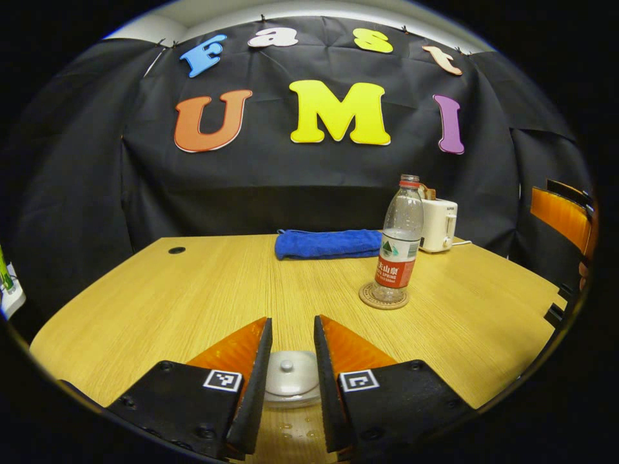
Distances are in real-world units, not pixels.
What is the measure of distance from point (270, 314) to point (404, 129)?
75.4cm

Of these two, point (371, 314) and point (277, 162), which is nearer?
point (371, 314)

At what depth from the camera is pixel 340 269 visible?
0.425m

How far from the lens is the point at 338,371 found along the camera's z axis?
7.5 cm

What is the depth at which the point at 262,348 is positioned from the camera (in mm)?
97

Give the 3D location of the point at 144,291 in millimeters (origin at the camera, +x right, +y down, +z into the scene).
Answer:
(-305, 126, 279)

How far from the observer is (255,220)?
64.8cm

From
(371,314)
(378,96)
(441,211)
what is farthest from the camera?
(378,96)

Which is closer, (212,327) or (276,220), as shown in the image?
(212,327)

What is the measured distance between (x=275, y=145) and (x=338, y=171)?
0.222 m

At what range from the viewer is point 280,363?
104 millimetres

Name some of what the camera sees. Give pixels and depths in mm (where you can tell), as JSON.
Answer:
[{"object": "water bottle", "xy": [399, 241]}, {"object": "white toaster", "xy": [439, 224], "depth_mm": 459}, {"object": "folded blue towel", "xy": [327, 243], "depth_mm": 507}, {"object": "teapot lid", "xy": [291, 377], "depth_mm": 93}, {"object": "wooden table", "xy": [196, 296], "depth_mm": 296}]

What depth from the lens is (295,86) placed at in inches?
21.59

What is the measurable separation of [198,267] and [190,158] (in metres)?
0.444

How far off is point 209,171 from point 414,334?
0.707 m

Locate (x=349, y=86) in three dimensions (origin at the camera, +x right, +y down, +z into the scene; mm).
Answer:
(153, -589, 553)

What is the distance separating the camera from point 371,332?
0.754ft

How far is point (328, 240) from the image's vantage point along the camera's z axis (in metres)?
0.536
